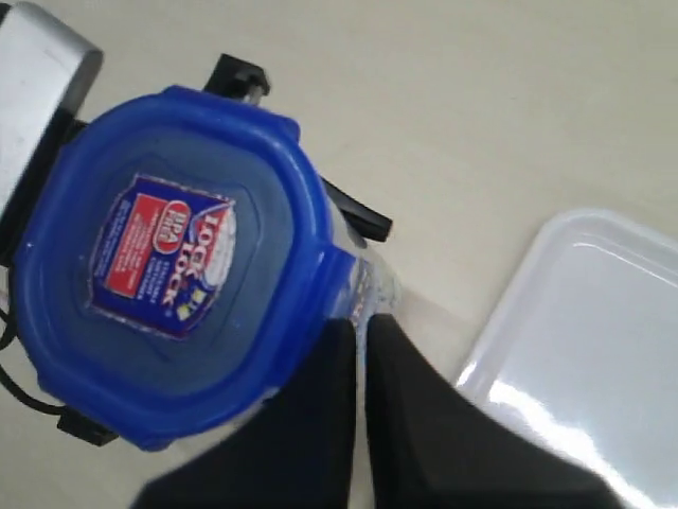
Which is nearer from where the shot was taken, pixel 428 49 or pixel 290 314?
pixel 290 314

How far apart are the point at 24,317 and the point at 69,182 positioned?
0.112 ft

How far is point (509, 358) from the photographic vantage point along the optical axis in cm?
29.1

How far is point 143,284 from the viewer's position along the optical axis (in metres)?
0.120

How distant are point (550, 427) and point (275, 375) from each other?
0.219 m

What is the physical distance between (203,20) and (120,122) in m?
0.321

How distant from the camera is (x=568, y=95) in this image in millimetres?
335

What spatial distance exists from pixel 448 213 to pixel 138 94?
0.252 m

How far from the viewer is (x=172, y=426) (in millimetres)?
112

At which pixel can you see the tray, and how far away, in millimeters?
(593,351), 283 millimeters

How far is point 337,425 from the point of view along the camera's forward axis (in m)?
0.072

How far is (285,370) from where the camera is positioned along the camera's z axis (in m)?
0.112

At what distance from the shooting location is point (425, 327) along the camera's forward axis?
0.305 metres

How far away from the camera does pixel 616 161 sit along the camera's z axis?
31.5 centimetres

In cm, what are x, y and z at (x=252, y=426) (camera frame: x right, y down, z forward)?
(-1.2, 2.6, 7.1)

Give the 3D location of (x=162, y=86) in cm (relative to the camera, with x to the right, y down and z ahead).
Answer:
(-13.3, -11.2, 40.0)

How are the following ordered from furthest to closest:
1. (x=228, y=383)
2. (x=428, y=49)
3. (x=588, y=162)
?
(x=428, y=49) → (x=588, y=162) → (x=228, y=383)

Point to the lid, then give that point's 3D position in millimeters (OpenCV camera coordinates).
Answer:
(171, 266), at (-38, 7, 119)

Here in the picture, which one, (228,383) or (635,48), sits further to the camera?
(635,48)
